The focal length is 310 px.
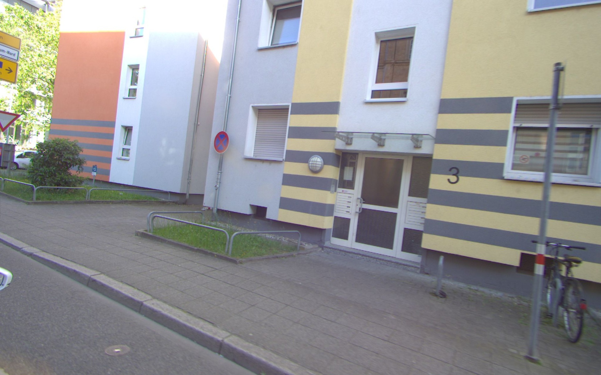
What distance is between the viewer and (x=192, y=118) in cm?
1314

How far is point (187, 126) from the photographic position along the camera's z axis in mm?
12976

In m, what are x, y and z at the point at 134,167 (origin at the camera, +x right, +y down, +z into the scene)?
(-7.69, -1.27, 14.18)

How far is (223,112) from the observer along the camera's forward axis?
8.60 meters

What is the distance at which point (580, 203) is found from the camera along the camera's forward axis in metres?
4.84

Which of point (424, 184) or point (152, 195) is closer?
point (424, 184)

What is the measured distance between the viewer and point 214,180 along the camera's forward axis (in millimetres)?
8689

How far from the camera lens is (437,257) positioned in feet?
19.4

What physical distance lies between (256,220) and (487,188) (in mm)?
5263

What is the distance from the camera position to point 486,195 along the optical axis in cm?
542

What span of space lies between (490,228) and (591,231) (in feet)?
4.37

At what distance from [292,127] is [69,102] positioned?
50.3 ft

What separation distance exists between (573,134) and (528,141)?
0.64m

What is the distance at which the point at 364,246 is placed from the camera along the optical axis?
6.93m

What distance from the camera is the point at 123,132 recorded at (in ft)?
48.7

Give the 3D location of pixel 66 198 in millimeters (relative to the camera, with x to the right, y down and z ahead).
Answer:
(-7642, 88, 10031)

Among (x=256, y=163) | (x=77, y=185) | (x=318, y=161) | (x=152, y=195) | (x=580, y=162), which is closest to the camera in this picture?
(x=580, y=162)

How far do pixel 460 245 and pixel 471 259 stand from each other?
33cm

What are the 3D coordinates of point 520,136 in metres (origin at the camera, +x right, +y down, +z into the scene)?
(3.97, -1.04, 5.61)

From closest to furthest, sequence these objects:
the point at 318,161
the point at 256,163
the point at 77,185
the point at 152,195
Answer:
1. the point at 318,161
2. the point at 256,163
3. the point at 77,185
4. the point at 152,195

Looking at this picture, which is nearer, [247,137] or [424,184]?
[424,184]

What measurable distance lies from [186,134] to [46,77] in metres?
26.4

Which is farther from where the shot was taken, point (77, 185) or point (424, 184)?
point (77, 185)
